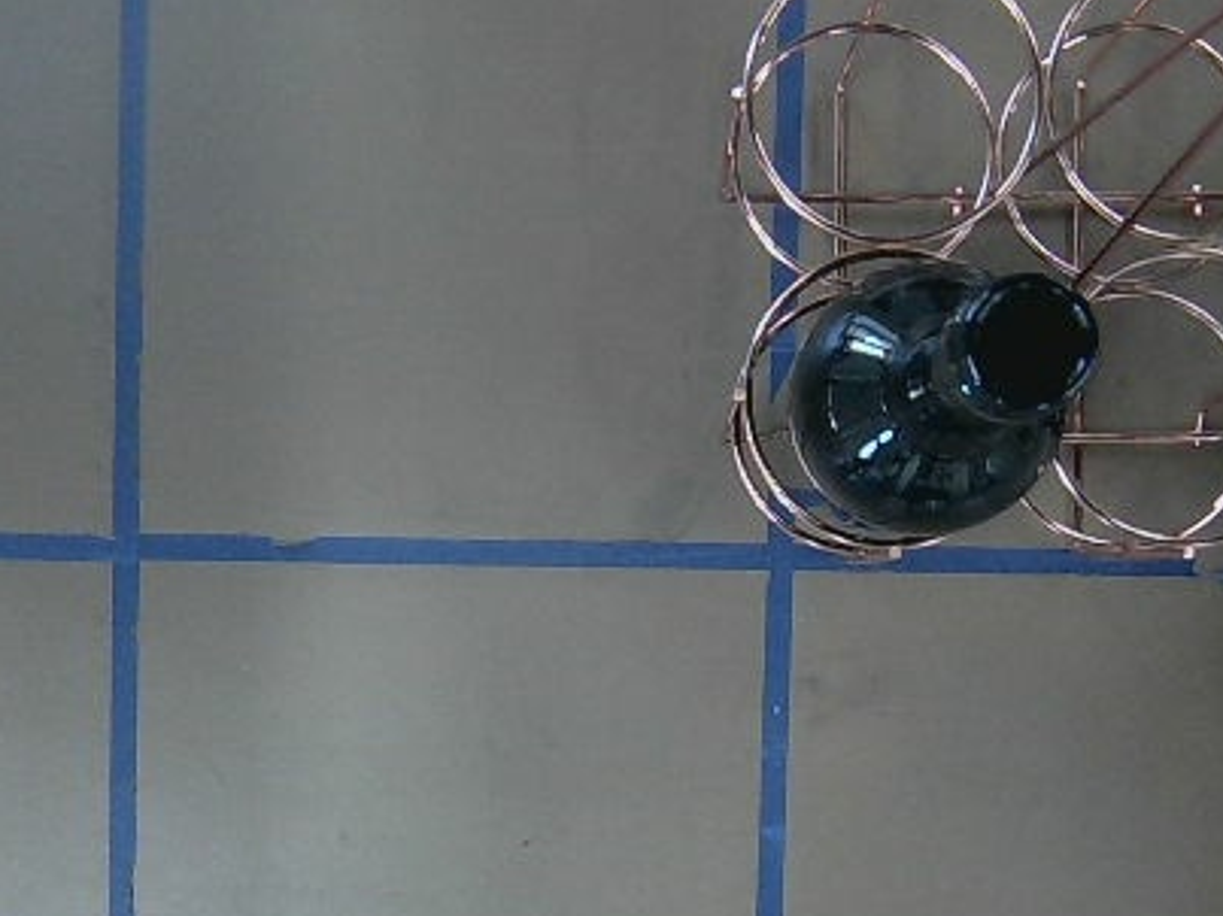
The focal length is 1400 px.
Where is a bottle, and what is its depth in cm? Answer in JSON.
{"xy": [936, 380], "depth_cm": 29.4}
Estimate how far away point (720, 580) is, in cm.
52.4
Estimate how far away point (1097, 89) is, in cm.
51.4
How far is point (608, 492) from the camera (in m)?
0.52
